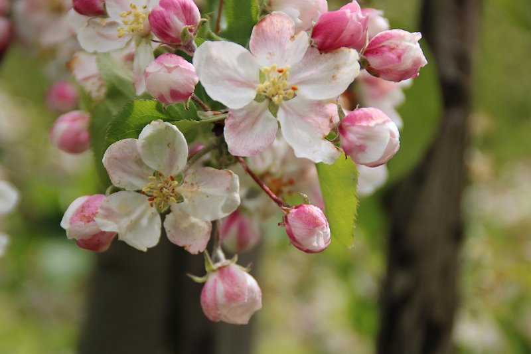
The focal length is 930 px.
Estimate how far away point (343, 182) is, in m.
0.27
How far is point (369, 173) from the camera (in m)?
0.32
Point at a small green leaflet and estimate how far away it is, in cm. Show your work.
Pixel: (340, 197)
Edges: (339, 157), (345, 246)
Size in pixels = sqrt((345 - 339)^2 + (246 - 157)^2) = 89 px
Real size: about 2.6 cm
Depth = focal length * real size / size in pixels = 930 * 2.6 / 89 = 27.2 cm
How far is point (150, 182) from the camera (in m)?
0.26
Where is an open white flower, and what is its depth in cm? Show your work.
Pixel: (277, 88)
Edges: (194, 56), (330, 115)
Size in pixels = sqrt((330 - 194)^2 + (115 - 56)^2) = 148 px
Real size: about 4.0 cm
Depth = focal length * real size / size in pixels = 930 * 4.0 / 148 = 25.1 cm
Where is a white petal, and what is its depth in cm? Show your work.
Pixel: (325, 73)
Edges: (290, 84), (358, 63)
Size in pixels = sqrt((358 - 290)^2 + (84 - 63)^2) = 71 px
Real size: about 1.9 cm
Depth = focal length * real size / size in pixels = 930 * 1.9 / 71 = 24.9 cm
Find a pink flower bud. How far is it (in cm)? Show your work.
Pixel: (394, 55)
Edges: (361, 58), (423, 53)
Size in pixels = sqrt((423 - 361)^2 + (58 - 53)^2) = 62 px
Real size: about 1.7 cm
Depth = focal length * real size / size in pixels = 930 * 1.7 / 62 = 25.5 cm
